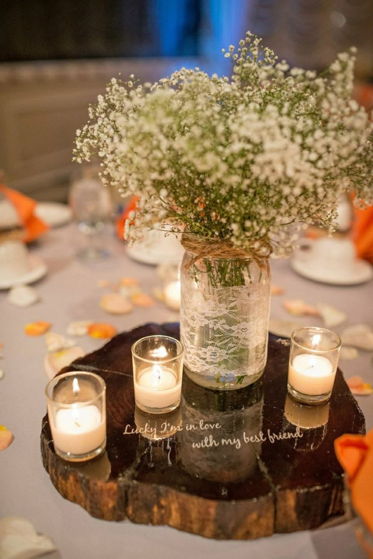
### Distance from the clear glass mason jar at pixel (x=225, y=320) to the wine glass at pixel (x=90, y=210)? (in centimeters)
Close to 53.3 centimeters.

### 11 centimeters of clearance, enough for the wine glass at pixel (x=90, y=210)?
yes

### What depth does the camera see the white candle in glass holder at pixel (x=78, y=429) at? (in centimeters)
65.4 centimeters from the camera.

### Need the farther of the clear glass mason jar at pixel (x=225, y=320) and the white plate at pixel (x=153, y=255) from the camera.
The white plate.

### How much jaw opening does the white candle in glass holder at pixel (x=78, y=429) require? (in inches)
1.9 inches

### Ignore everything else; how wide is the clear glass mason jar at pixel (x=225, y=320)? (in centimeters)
Somewhere near 8.9 centimeters.

